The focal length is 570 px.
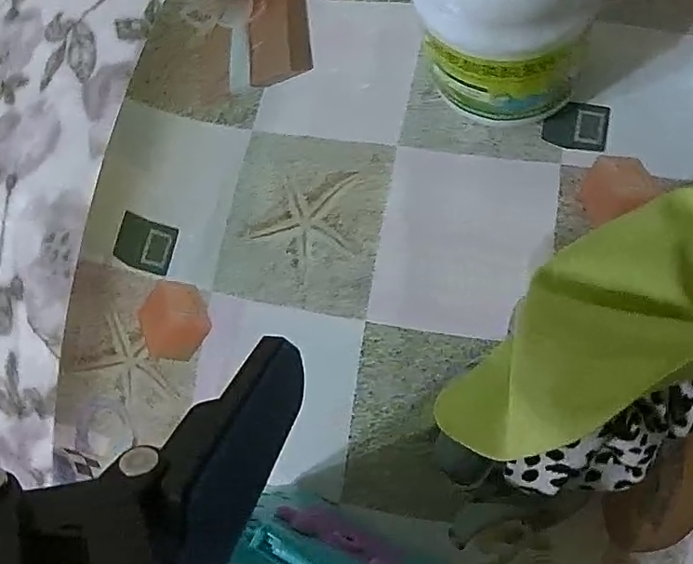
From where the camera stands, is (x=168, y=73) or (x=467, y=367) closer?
(x=467, y=367)

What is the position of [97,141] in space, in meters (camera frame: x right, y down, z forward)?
(-0.123, -0.060, 0.251)

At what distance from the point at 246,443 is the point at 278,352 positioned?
21 millimetres

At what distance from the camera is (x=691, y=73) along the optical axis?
0.596ft

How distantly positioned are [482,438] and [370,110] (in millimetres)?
130

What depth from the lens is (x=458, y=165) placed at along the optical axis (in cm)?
20.2

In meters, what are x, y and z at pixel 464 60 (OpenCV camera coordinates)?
(0.033, -0.064, 0.154)

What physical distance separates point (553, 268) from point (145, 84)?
178mm

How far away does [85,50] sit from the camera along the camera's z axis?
26.6 centimetres

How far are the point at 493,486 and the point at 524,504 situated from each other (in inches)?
0.48

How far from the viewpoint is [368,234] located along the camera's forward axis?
0.206m

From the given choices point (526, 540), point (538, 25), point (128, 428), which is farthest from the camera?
point (128, 428)

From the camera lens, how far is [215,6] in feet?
0.761

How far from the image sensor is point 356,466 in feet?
0.638

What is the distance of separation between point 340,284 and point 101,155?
135 millimetres

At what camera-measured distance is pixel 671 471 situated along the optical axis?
0.164 meters

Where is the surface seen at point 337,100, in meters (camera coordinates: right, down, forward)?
(-0.005, -0.071, 0.219)

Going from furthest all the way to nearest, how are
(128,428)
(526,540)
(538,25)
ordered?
(128,428) → (526,540) → (538,25)

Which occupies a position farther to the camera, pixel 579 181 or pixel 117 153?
pixel 117 153

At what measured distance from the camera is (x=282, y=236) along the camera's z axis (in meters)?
0.214

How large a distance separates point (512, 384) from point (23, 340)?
223 millimetres

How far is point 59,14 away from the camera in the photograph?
0.280 m

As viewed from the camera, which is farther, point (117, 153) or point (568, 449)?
point (117, 153)
